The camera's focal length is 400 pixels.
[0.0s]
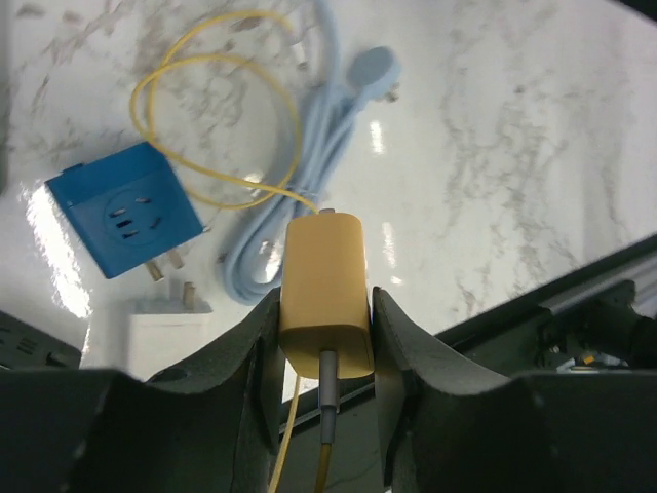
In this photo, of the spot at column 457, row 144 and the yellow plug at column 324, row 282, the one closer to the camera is the yellow plug at column 324, row 282.
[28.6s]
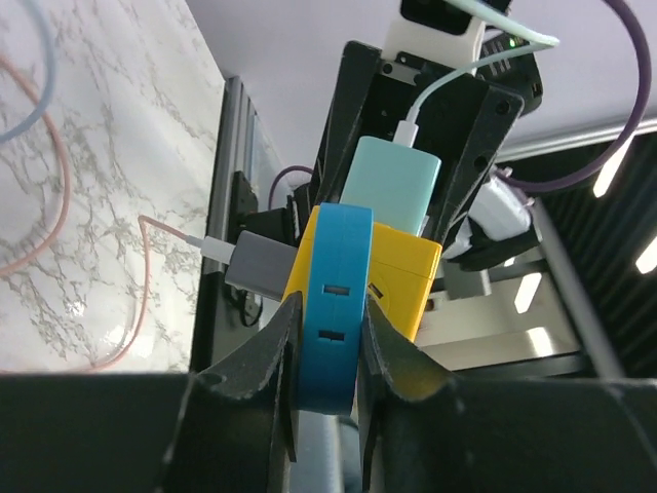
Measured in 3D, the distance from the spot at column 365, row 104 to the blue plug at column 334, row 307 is 18.3 cm.
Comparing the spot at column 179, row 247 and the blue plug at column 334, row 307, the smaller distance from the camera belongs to the blue plug at column 334, row 307.
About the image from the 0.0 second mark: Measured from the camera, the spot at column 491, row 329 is 46.4 cm away.
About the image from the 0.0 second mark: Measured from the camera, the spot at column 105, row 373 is 3.8 cm away.
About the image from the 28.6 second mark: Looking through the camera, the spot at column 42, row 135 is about 24.1 cm away.
